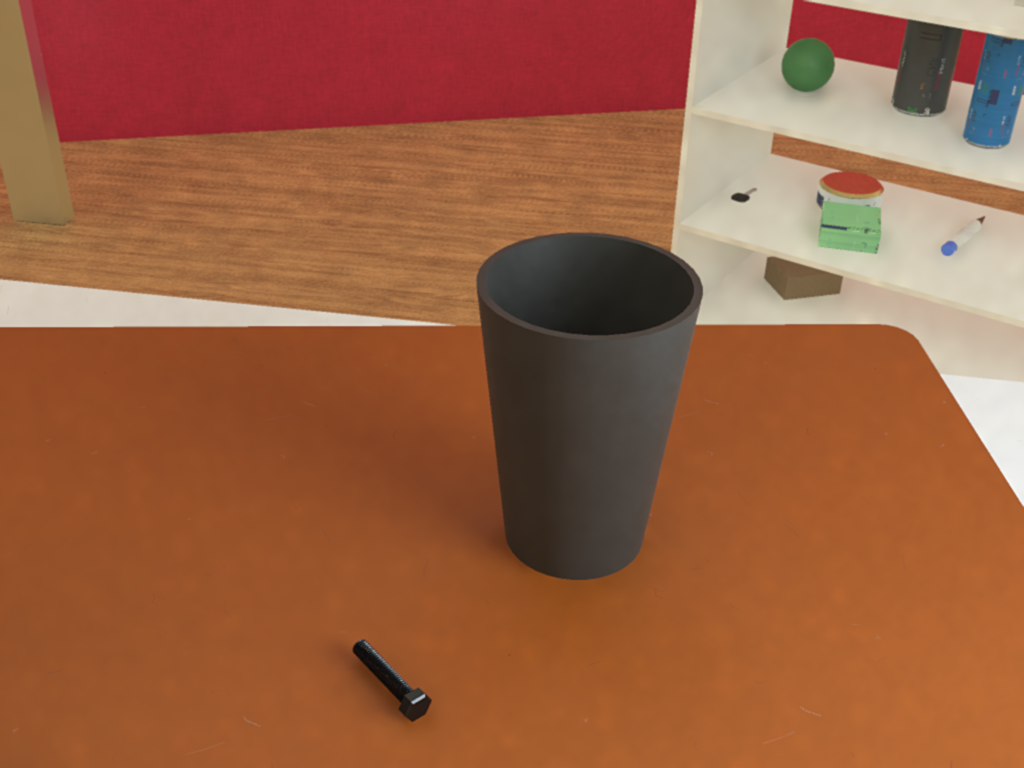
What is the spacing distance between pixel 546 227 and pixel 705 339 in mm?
1729

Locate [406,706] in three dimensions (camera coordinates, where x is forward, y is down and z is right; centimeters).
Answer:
(37.7, 10.3, -3.4)

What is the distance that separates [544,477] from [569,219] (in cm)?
195.0

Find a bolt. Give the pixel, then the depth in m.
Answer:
[393, 682], 0.386 m

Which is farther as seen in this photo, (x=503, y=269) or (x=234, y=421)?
(x=234, y=421)

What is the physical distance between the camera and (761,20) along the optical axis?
1.571m

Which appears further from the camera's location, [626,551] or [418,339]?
[418,339]

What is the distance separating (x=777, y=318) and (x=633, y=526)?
50.88 inches

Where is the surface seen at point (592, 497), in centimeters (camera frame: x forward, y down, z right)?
(41.2, 4.0, 2.8)

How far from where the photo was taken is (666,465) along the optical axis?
499 mm

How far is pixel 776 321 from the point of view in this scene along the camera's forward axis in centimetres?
166.5

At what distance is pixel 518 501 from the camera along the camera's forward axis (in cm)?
42.7

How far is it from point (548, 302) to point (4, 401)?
26.0cm

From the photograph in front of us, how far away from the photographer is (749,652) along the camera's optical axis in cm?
41.0

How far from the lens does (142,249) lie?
218.2 cm

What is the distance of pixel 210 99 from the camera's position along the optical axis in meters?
2.622

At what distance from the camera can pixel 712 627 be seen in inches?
16.51
